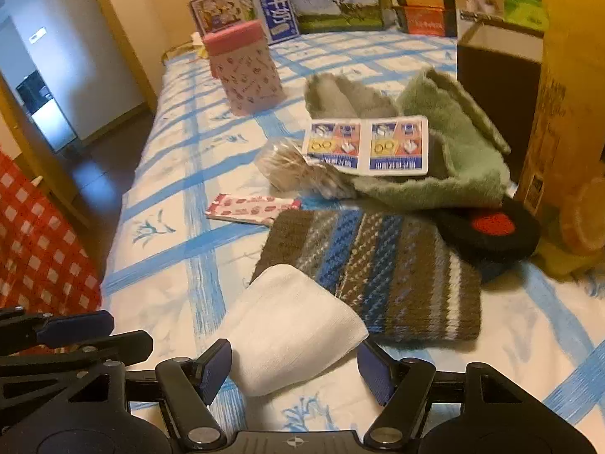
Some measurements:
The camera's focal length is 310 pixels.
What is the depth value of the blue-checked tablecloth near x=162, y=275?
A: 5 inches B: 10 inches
B: 10 inches
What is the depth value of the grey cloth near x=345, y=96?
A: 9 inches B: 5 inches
A: 9 inches
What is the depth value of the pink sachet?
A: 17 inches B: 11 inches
B: 11 inches
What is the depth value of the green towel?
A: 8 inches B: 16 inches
A: 8 inches
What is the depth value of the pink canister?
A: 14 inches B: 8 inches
A: 14 inches
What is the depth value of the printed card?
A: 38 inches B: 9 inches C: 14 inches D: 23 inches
B: 9 inches
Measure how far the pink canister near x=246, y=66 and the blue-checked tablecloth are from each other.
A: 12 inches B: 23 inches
A: 12 inches
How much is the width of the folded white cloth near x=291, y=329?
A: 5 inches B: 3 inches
B: 3 inches
